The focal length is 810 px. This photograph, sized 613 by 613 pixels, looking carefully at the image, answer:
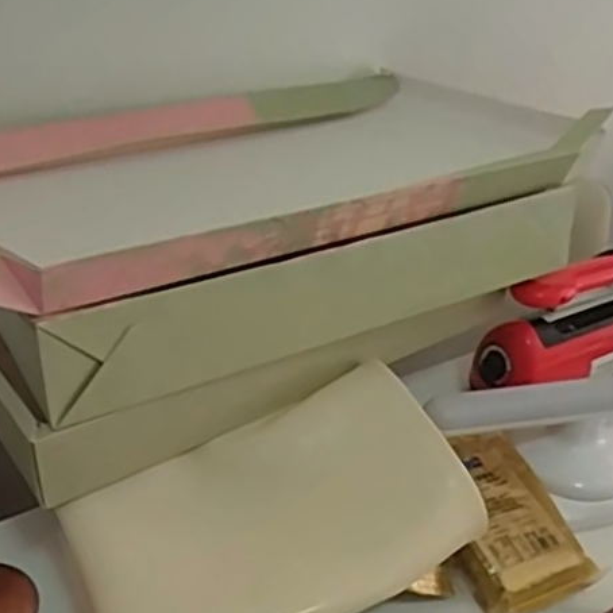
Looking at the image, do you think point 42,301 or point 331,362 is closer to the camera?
point 42,301

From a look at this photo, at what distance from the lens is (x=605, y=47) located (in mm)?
1082

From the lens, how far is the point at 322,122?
803 millimetres

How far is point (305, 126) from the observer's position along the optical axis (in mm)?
794

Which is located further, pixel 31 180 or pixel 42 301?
pixel 31 180

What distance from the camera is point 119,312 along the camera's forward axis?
46.0 centimetres

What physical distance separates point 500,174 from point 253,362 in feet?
0.72

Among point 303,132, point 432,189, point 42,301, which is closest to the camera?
point 42,301

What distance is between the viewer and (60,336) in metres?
0.45

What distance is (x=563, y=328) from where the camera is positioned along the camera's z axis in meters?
0.71

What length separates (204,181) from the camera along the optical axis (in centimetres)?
78.1

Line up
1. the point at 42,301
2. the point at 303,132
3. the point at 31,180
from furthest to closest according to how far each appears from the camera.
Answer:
the point at 303,132, the point at 31,180, the point at 42,301

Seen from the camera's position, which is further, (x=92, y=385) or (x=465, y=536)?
(x=465, y=536)

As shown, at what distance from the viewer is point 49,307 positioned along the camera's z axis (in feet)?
1.44

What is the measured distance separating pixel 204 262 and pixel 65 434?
12.9cm

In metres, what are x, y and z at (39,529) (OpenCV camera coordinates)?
(-0.196, 0.164, 0.583)

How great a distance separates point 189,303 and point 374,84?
0.43 meters

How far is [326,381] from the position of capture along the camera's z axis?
577 millimetres

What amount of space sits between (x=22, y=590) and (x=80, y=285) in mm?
178

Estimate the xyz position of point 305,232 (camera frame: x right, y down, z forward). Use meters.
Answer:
(-0.001, -0.046, 0.511)

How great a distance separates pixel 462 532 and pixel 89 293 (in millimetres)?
277

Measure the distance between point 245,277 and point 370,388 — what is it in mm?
129

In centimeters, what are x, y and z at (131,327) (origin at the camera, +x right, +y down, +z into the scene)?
(-10.1, 1.2, 46.2)
